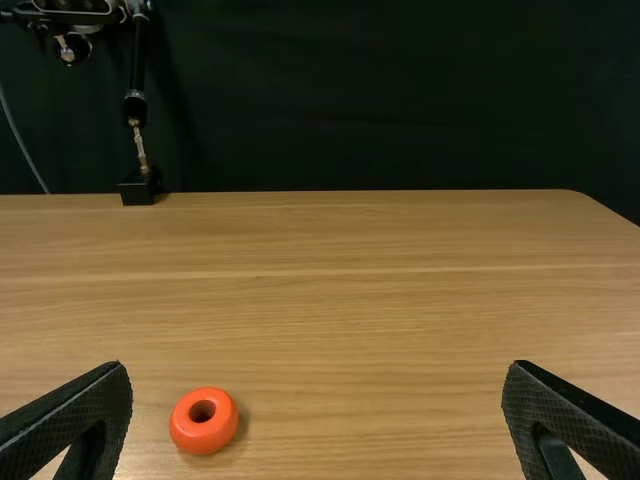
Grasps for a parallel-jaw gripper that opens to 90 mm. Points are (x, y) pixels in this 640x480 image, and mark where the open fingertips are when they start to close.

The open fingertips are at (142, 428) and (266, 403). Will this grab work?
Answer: Yes

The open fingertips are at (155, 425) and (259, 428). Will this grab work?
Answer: Yes

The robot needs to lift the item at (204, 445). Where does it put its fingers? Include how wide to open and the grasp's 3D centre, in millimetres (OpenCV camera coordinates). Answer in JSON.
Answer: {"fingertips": [[154, 446], [254, 411]], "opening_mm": 66, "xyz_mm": [-71, 124, 256]}

